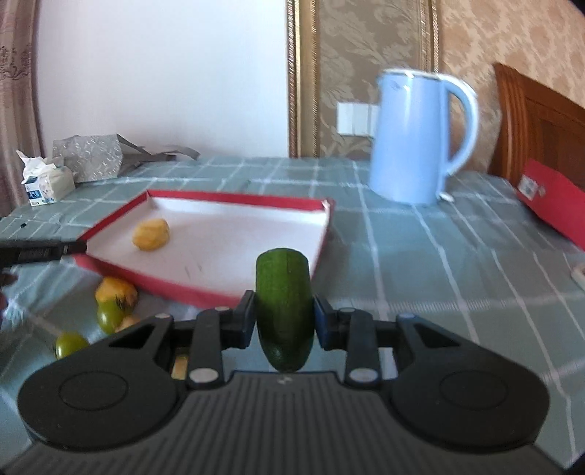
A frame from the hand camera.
Could you estimate how far the spot at [245, 178] is from the camera (cm)? Answer: 55 cm
How much deeper does the spot at [260, 53] sit in the image than the spot at [275, 232] (cm)? Answer: 34 cm
From where this photo was taken, how far away is the spot at [272, 149] (cm)? Answer: 83 cm
110 cm: is the spot at [237, 114] farther than that from the camera? Answer: no
Depth of the spot at [434, 402] from the viewer (cm)? Answer: 4 cm
Estimate the camera's range to the spot at [101, 103]. Give it in cm. Answer: 80 cm
